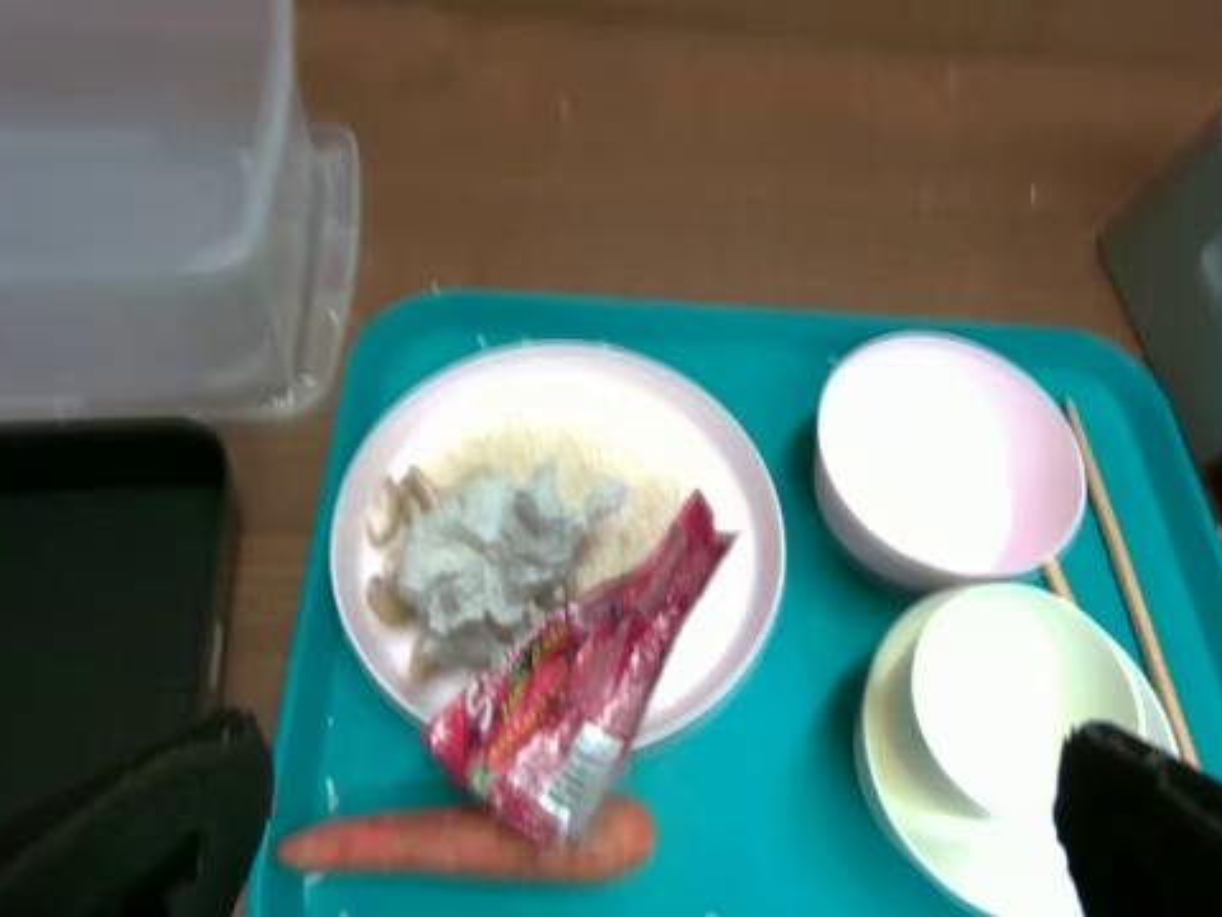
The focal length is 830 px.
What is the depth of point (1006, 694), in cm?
26.2
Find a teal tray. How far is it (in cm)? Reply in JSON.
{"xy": [775, 849], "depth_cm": 31.4}
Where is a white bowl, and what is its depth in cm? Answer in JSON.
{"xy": [1017, 676], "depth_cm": 26.6}
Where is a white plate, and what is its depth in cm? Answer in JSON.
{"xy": [594, 390], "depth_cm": 38.5}
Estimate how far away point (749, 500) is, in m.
0.37
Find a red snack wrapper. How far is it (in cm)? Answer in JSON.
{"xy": [530, 737], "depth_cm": 28.7}
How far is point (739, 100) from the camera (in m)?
0.53
